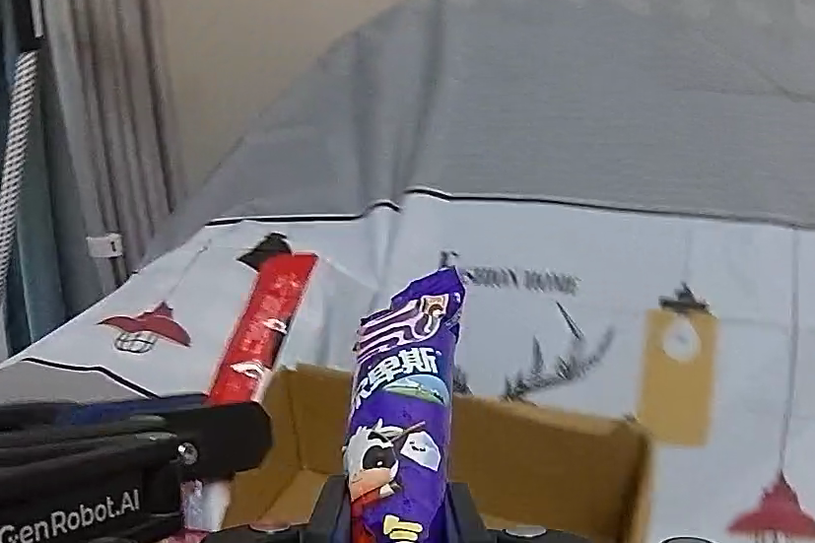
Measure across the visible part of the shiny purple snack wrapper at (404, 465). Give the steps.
Physical size ~ 1.9 cm
Opposite edges: (344, 461), (446, 468)
Apparent size = sqrt((446 - 344)**2 + (468 - 461)**2) = 102 px
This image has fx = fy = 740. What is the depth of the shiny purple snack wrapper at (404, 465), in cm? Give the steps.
Distance from the camera = focal length * physical size / apparent size = 740 * 1.9 / 102 = 13.8 cm
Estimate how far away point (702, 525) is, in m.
0.532
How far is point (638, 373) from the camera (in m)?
0.581
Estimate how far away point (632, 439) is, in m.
0.478
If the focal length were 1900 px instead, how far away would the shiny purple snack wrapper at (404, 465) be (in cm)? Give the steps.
Distance from the camera = focal length * physical size / apparent size = 1900 * 1.9 / 102 = 35.4 cm
